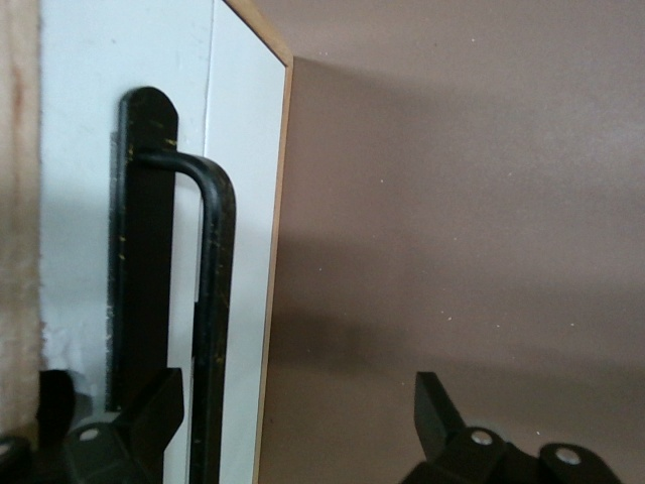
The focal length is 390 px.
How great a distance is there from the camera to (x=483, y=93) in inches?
10.02

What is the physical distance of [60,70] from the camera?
10.3cm

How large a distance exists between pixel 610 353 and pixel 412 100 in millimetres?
212

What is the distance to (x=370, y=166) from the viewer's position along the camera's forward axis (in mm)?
277

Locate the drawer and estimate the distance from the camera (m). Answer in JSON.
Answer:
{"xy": [124, 88], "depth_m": 0.126}

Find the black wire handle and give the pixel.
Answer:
[213,303]

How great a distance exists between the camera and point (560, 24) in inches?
9.45

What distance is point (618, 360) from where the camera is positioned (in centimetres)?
25.2

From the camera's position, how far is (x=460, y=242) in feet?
0.88

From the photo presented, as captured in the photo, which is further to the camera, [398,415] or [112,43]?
[398,415]

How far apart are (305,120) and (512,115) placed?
0.14 meters

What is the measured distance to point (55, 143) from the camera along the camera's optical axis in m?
0.10

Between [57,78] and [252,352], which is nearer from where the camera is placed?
[57,78]

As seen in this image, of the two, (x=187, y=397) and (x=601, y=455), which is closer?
(x=187, y=397)

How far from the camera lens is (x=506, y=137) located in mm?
254

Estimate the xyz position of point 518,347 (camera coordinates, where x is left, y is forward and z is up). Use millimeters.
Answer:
(-132, 266, -69)

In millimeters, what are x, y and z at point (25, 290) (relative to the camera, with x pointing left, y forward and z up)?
(78, 101, -12)

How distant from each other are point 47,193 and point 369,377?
0.808 feet

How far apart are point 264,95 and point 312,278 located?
13.3cm
